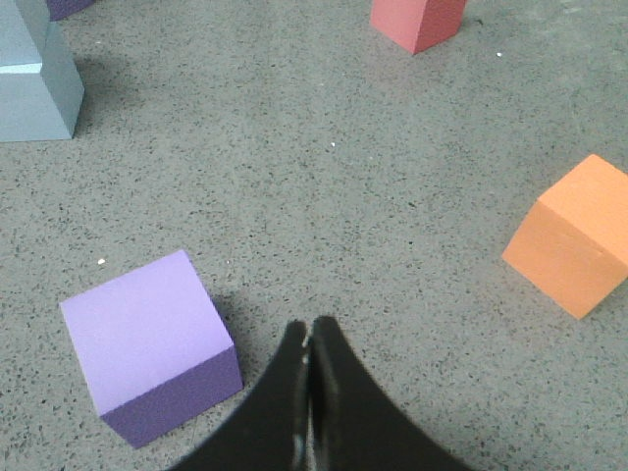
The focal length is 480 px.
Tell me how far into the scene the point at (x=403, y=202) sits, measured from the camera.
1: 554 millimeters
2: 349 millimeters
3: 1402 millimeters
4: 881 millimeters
2
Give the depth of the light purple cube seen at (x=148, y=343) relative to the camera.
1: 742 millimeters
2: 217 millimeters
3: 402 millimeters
2
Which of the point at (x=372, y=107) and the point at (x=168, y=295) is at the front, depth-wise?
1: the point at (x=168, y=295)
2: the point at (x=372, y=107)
1
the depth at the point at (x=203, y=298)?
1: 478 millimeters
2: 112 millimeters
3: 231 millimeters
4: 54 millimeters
3
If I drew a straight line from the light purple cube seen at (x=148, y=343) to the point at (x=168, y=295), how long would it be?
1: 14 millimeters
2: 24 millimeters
2
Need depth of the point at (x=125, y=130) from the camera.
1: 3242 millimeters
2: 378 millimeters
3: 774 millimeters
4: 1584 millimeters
2
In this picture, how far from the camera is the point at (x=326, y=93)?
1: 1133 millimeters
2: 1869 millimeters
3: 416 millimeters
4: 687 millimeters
3
